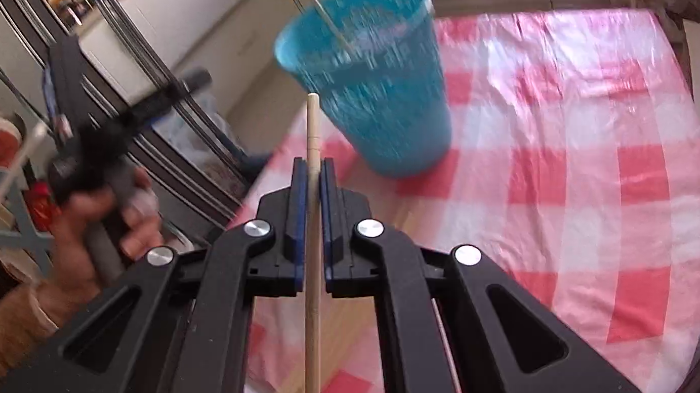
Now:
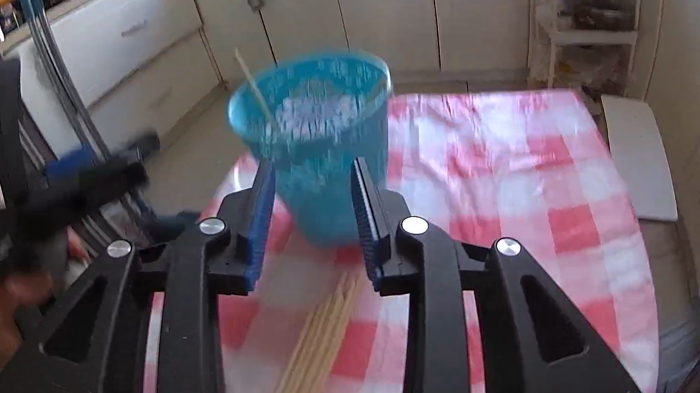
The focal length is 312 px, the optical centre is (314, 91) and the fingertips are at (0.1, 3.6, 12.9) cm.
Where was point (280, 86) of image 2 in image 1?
[331, 16]
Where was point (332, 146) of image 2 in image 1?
[369, 72]
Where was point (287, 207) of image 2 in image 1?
[345, 137]
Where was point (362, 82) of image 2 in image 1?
[411, 4]
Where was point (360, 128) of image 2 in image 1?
[396, 52]
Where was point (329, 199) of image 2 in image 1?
[382, 128]
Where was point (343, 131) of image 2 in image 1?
[376, 56]
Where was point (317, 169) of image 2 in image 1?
[359, 97]
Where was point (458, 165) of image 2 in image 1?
[527, 89]
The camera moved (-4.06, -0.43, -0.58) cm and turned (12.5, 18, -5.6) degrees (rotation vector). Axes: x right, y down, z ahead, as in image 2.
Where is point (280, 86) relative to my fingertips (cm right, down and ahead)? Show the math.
Same point in image 1: (331, 16)
Lens distortion: small
Corrected for the turn = (331, 16) rotated by (-12.5, -18, 5.6) degrees = (236, 82)
Shift in x = 236 − 280 = -44 px
Pixels from centre = 236 − 314 = -78 px
Depth = (focal length × move right − pixels from centre × move ahead) / shift = (312 × (-4.06) − (-78) × (-0.58)) / (-44) = (-1266.72 − 45.24) / (-44) = -1311.96 / (-44) = 29.8 cm
Right of the camera = (x − centre x) × depth / focal length = (280 − 314) × 29.8 / 312 = -3.2 cm
Down from the camera = (y − centre y) × depth / focal length = (86 − 91) × 29.8 / 312 = -0.5 cm
From the fingertips = (right, down, depth) − fingertips = (-3.2, -0.5, 29.8) − (0.1, 3.6, 12.9) = (-3.3, -4.1, 16.9) cm
Would closing now pinch that exact spot? no
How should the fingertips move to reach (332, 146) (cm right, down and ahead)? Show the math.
Same point in image 1: (369, 72)
Lens distortion: small
Corrected for the turn = (369, 72) rotated by (-12.5, -18, 5.6) degrees = (268, 142)
Shift in x = 268 − 332 = -64 px
Pixels from centre = 268 − 314 = -46 px
Depth = (focal length × move right − pixels from centre × move ahead) / shift = (312 × (-4.06) − (-46) × (-0.58)) / (-64) = (-1266.72 − 26.68) / (-64) = -1293.4 / (-64) = 20.2 cm
Right of the camera = (x − centre x) × depth / focal length = (332 − 314) × 20.2 / 312 = 1.2 cm
Down from the camera = (y − centre y) × depth / focal length = (146 − 91) × 20.2 / 312 = 3.6 cm
From the fingertips = (right, down, depth) − fingertips = (1.2, 3.6, 20.2) − (0.1, 3.6, 12.9) = (1.1, 0.0, 7.3) cm
Would closing now pinch that exact spot? no
